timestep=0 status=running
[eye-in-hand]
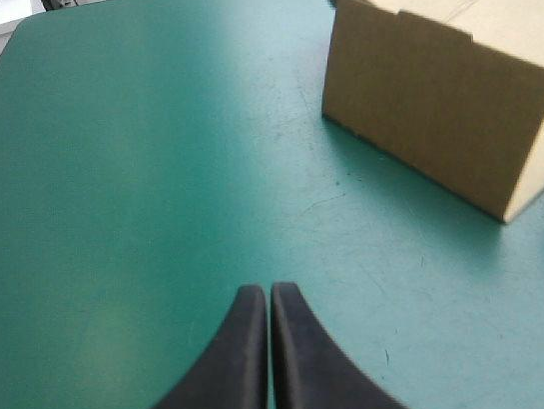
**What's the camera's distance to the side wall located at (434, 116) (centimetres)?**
Approximately 33.4 centimetres.

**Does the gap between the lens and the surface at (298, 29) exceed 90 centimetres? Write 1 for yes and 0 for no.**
0

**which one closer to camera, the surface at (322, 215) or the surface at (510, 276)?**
The surface at (510, 276).

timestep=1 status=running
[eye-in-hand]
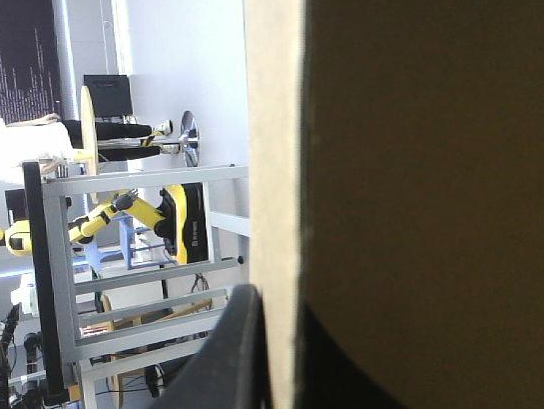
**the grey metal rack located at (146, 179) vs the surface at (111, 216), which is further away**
The surface at (111, 216).

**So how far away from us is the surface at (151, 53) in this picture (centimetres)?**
Approximately 408.6 centimetres.

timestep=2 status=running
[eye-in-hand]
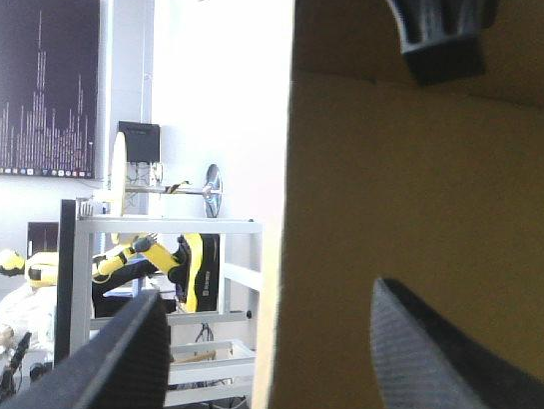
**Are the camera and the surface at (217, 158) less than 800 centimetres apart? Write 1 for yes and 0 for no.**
1

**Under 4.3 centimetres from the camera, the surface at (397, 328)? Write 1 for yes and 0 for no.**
0

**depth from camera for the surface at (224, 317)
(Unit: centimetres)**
Approximately 289.2 centimetres.

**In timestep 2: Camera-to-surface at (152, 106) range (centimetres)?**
Approximately 530.3 centimetres.

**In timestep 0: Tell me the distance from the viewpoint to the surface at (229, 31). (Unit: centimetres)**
Approximately 57.0 centimetres.

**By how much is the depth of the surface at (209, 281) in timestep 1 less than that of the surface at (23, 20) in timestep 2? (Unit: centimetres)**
153.9 centimetres.

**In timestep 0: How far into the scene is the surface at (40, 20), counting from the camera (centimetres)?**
Approximately 66.3 centimetres.

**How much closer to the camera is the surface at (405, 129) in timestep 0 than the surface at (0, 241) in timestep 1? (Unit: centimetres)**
263.1 centimetres.

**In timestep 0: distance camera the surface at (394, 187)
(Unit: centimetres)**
Approximately 35.9 centimetres.

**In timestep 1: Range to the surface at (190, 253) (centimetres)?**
Approximately 317.4 centimetres.

